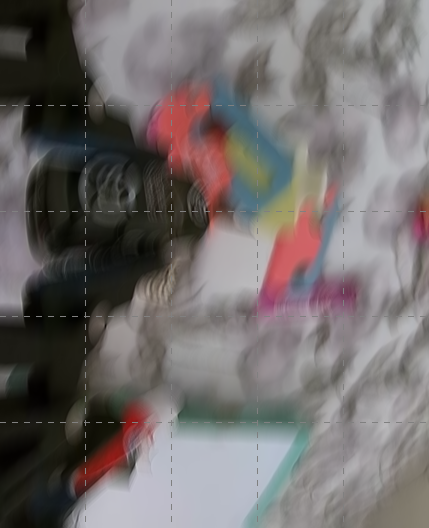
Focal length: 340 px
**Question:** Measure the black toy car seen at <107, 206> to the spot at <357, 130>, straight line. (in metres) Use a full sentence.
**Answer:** From the black toy car seen at <107, 206> to the spot at <357, 130> it is 0.192 metres.

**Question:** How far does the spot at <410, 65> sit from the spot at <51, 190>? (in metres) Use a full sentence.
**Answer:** Measured in 3D, the distance from the spot at <51, 190> to the spot at <410, 65> is 0.273 metres.

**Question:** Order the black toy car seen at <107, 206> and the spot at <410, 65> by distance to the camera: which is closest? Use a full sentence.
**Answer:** Of the spot at <410, 65> and the black toy car seen at <107, 206>, the one nearer the lens is the black toy car seen at <107, 206>.

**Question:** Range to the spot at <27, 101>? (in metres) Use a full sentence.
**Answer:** From the viewpoint of this photo, the spot at <27, 101> is 0.060 metres away.

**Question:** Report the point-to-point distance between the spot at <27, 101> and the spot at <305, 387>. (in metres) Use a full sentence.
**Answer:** Measured point to point, the spot at <27, 101> and the spot at <305, 387> are 0.276 metres apart.

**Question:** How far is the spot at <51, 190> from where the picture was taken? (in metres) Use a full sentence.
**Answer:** From the viewpoint of this photo, the spot at <51, 190> is 0.090 metres away.

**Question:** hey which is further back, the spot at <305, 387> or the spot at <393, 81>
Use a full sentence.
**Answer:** Between the spot at <305, 387> and the spot at <393, 81>, the object deeper in the scene is the spot at <305, 387>.

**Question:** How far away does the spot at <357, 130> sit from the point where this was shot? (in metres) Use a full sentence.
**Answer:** The spot at <357, 130> sits 0.210 metres from the camera.

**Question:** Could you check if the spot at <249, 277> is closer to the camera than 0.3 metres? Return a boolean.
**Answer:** True

